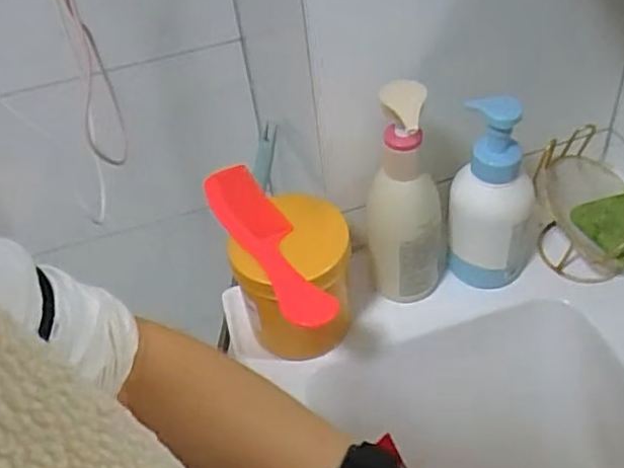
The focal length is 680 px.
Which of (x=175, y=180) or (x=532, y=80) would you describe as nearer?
(x=532, y=80)

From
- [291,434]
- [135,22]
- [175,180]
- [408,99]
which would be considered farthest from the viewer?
[175,180]

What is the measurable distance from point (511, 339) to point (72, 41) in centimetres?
58.6

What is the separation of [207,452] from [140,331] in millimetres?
74

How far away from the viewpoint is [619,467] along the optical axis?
0.70m

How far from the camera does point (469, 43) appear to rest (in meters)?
0.75

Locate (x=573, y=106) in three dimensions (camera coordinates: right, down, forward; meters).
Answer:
(0.308, -0.149, 0.786)

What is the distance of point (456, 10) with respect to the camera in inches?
27.78

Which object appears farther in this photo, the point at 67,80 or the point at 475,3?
the point at 67,80

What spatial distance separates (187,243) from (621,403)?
2.473ft

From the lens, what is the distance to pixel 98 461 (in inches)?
9.38

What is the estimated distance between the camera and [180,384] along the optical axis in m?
0.36

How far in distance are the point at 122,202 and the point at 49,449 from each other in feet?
3.17

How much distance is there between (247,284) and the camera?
60.2 cm

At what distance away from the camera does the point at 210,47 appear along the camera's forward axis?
3.228 ft

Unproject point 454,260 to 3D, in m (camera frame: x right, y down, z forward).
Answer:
(0.149, 0.028, 0.707)

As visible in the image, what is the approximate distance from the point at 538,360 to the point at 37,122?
25.61 inches

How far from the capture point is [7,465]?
21.4 centimetres

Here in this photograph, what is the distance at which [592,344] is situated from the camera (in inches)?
27.25

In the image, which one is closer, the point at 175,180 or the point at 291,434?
the point at 291,434

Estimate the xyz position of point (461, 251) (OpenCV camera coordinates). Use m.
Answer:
(0.148, 0.018, 0.669)

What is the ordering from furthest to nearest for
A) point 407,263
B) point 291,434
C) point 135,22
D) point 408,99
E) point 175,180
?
point 175,180, point 135,22, point 407,263, point 408,99, point 291,434

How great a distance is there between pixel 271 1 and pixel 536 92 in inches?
13.56
